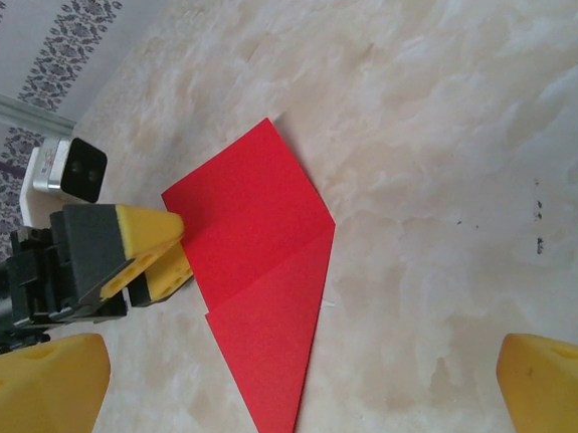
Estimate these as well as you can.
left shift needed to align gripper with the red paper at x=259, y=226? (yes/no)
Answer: yes
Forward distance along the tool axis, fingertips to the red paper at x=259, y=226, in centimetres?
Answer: Roughly 15 centimetres ahead of the tips.
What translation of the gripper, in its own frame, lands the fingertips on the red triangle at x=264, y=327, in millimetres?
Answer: It's 21 millimetres to the left, 90 millimetres down and 106 millimetres forward.
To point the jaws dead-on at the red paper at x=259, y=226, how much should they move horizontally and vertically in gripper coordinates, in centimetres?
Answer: Aligning the claw with the red paper at x=259, y=226 in the end effector's frame takes 3 centimetres to the left and 5 centimetres down.
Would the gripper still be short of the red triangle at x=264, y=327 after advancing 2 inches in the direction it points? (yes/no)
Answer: yes
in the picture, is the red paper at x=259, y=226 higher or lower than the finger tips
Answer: In the picture, the red paper at x=259, y=226 appears higher than the finger tips.
